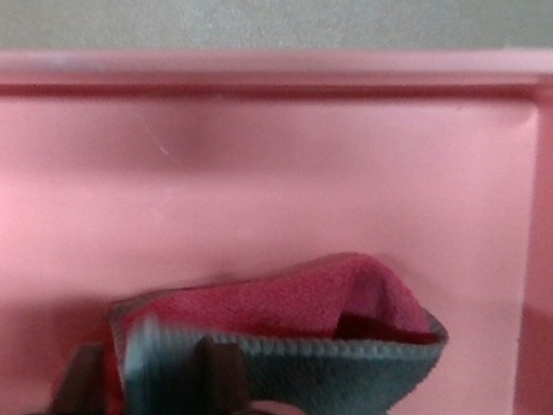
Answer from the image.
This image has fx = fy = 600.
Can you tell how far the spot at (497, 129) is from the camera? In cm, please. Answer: Maybe 21.2 centimeters.
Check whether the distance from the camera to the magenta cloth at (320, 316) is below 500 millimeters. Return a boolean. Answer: True
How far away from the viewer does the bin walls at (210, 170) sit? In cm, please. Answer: I'd estimate 20.8 centimeters.
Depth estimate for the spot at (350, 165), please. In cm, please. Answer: Roughly 21.1 centimeters.
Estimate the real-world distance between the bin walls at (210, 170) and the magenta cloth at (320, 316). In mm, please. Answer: Around 61 millimeters, point to point.
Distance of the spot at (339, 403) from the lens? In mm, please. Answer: Roughly 178 millimeters from the viewpoint.
